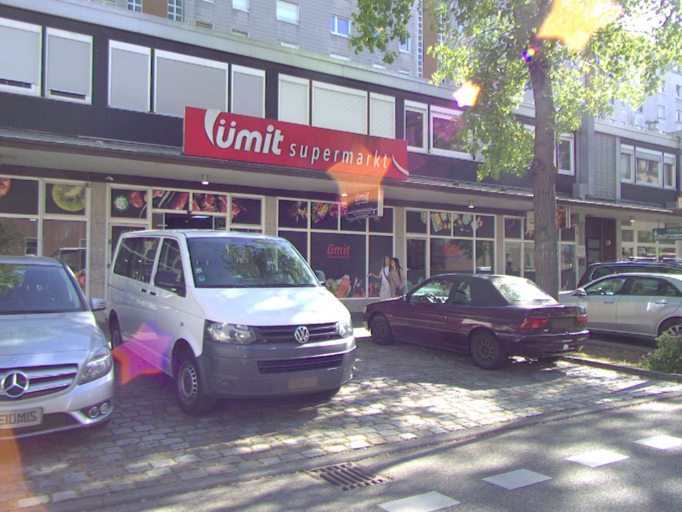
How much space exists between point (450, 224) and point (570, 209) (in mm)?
5719

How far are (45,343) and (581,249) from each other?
23.1 metres

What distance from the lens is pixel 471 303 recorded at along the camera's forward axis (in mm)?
9068

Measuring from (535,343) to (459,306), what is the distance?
1289mm

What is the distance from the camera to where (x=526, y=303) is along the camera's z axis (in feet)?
29.1

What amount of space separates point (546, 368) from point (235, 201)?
8680mm

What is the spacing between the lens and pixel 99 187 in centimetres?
1231

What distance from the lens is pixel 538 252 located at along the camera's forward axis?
11.5 m

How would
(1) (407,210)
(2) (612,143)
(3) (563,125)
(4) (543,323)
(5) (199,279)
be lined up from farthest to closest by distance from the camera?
(2) (612,143) > (1) (407,210) > (3) (563,125) > (4) (543,323) > (5) (199,279)

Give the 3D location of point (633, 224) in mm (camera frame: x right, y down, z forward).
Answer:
(12461, -1302, 25200)

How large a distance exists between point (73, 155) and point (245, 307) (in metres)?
6.73

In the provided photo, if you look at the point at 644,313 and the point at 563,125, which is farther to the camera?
the point at 644,313

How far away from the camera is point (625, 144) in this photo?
25060 millimetres

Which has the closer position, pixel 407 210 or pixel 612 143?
pixel 407 210

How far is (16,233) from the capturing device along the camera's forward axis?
19373 mm

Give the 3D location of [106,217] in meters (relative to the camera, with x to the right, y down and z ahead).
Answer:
(-5.56, -0.89, 12.41)

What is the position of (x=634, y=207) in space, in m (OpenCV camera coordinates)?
(10.54, -1.70, 21.23)

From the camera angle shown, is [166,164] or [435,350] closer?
[435,350]

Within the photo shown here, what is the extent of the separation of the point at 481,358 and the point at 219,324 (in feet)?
16.2

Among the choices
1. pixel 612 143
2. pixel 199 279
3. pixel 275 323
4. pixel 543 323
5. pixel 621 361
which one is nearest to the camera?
pixel 275 323

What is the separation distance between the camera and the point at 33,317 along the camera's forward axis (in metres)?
4.91

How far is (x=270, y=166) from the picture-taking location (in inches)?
491

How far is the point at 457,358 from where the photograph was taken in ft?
31.3
